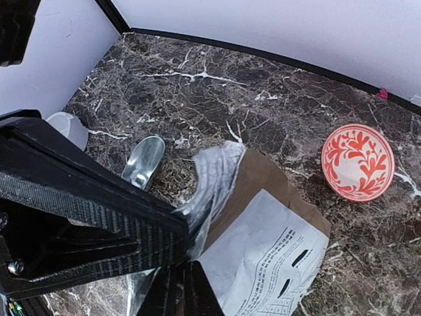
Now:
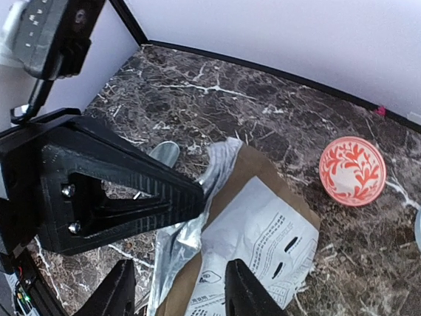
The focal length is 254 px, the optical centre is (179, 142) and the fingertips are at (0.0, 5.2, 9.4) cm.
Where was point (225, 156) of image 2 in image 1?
[222, 172]
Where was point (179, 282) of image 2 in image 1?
out of view
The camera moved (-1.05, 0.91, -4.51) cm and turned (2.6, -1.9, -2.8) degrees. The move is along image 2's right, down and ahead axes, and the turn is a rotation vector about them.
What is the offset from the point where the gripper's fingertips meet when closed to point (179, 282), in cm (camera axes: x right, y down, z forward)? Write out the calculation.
Match in image 1: out of view, so can't triangulate
Depth ≈ 12.9 cm
Right of the camera ≈ 0.0 cm
Down from the camera ≈ 7.9 cm
From the fingertips = (right, down, depth) - fingertips = (0.0, 7.9, 12.9) - (0.0, 5.2, 9.4) = (0.0, 2.7, 3.5) cm
Between the fingers? no
